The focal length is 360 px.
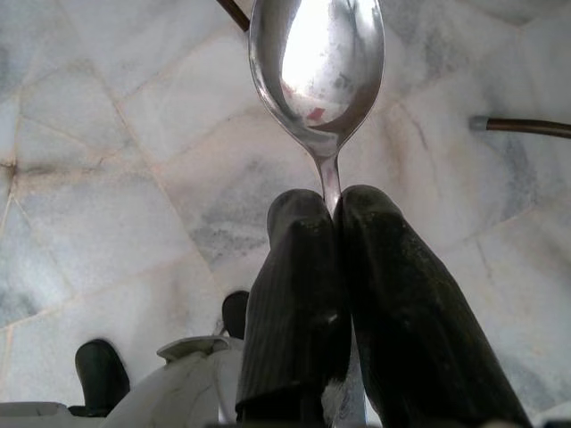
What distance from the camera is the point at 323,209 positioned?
8.2 centimetres

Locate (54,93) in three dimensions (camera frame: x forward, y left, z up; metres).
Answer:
(0.659, 0.422, 0.215)

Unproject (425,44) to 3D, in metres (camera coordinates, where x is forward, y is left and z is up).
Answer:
(0.668, -0.265, 0.310)

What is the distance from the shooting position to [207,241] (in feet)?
2.113

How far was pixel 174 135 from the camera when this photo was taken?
653 mm

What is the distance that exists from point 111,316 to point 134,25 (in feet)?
1.758

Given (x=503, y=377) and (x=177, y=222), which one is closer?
(x=503, y=377)

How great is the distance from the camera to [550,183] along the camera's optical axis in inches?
25.60

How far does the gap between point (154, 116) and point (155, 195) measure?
0.146m

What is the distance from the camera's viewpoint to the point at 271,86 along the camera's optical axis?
106 mm

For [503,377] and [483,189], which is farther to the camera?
[483,189]

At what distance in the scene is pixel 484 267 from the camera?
64.1 centimetres

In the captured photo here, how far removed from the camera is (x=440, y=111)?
2.154 ft

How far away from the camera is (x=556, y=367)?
633mm

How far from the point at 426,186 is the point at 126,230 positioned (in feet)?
1.801

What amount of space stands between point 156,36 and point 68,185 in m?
0.320
